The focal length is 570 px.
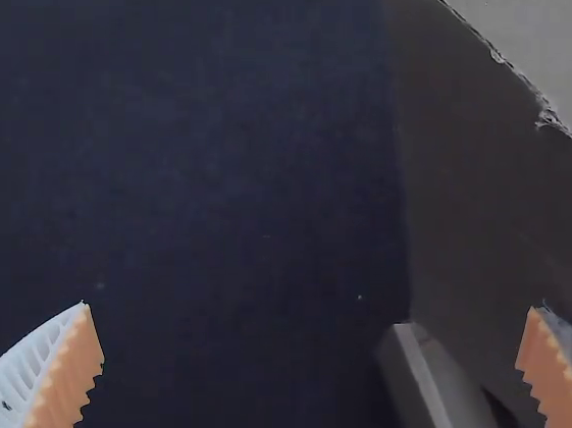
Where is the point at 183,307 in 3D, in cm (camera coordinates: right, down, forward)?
(-5.3, 4.8, 28.2)

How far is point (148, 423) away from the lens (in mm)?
259

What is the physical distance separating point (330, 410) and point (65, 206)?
189 mm

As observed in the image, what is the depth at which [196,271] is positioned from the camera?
29.0 centimetres

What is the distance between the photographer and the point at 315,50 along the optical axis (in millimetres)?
343

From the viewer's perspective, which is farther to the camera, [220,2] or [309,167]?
[220,2]

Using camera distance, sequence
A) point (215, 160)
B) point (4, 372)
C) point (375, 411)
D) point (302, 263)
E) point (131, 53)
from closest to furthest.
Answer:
point (4, 372) → point (375, 411) → point (302, 263) → point (215, 160) → point (131, 53)

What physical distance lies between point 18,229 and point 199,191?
0.118 m

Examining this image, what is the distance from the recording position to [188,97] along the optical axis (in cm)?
33.4

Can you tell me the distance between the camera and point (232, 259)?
29.1 cm

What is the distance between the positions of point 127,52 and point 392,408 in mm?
276

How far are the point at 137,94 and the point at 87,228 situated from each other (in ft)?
0.305

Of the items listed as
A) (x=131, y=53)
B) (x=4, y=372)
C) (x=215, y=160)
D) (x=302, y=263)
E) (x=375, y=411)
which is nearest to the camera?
(x=4, y=372)

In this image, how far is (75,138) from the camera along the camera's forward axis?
1.077ft

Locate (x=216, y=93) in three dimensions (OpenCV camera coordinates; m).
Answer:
(-0.043, -0.073, 0.334)

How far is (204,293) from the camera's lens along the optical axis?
0.285 meters

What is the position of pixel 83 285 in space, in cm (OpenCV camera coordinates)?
(-11.2, 3.9, 29.0)

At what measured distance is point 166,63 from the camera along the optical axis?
0.346 meters

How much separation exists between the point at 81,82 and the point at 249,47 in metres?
0.116

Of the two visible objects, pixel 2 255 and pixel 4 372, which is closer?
pixel 4 372

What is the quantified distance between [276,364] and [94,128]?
0.599ft

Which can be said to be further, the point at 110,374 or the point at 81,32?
the point at 81,32

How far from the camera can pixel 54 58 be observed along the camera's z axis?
1.174ft
